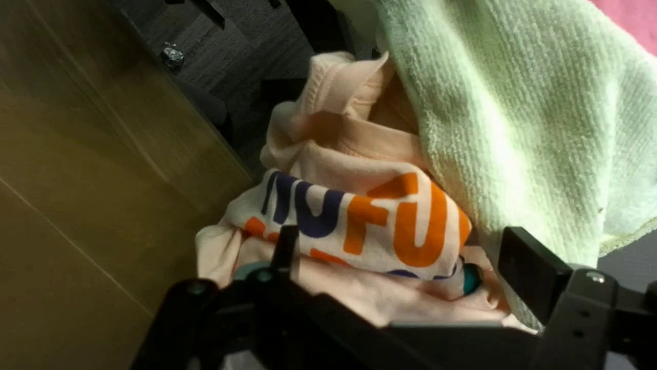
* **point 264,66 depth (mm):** 1375
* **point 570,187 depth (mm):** 155
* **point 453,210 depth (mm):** 156
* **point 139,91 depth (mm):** 625
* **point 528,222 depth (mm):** 159
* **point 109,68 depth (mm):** 636
